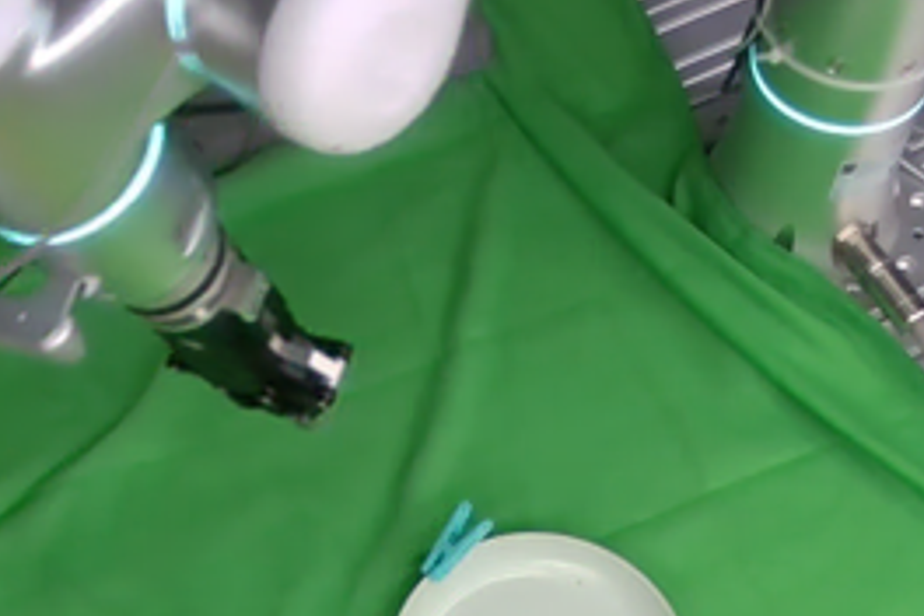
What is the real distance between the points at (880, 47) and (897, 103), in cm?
6.5
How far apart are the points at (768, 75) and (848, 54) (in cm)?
7.1
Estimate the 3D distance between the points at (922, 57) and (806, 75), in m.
0.072
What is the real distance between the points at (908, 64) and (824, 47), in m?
0.057
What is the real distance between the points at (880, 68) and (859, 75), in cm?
1.4
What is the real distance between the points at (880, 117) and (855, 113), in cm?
2.0
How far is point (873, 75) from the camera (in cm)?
103.5
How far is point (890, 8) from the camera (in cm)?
98.4
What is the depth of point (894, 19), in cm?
99.3
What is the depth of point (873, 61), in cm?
102.4
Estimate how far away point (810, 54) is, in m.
1.038
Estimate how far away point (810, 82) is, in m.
1.055
